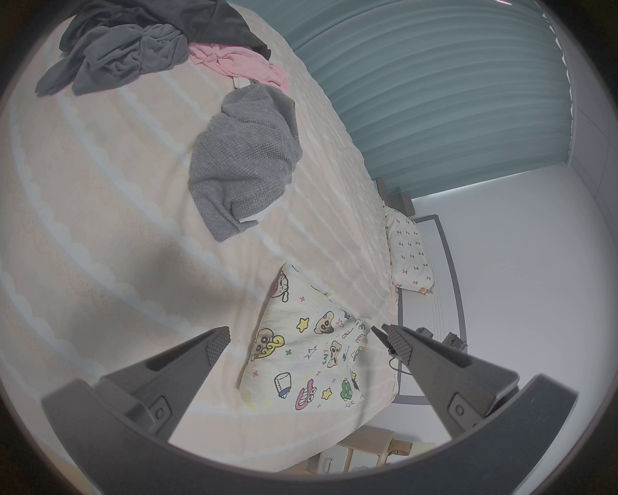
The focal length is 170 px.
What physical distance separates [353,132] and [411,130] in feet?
1.583

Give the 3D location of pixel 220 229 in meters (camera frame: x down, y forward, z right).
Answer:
(-0.021, 0.183, -0.103)

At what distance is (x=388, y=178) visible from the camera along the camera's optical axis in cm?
148.4

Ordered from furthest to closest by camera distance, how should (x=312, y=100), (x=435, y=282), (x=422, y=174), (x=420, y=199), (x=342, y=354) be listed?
(x=420, y=199) → (x=422, y=174) → (x=435, y=282) → (x=312, y=100) → (x=342, y=354)

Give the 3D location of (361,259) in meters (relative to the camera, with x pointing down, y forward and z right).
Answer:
(0.042, 0.566, 0.187)

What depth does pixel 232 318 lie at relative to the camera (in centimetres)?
17.7

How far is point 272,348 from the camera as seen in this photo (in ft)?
0.551

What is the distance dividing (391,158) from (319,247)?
143.2 cm

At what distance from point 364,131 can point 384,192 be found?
0.616m

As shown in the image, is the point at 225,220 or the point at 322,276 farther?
the point at 322,276

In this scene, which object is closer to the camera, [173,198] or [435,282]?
[173,198]

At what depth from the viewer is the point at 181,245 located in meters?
0.149

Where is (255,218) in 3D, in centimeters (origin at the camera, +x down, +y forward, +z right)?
(-3.4, 19.5, -6.4)

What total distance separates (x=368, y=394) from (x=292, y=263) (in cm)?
56.6

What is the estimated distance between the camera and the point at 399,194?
1612 mm

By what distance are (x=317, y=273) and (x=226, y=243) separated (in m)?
0.189

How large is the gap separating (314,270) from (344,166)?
1.770 feet

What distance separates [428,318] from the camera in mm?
924

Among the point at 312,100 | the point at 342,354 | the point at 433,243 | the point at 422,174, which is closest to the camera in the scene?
the point at 342,354

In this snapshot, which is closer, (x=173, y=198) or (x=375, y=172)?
(x=173, y=198)

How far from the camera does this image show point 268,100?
8.24 inches

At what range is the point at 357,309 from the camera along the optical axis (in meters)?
0.466

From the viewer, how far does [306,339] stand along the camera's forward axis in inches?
8.32
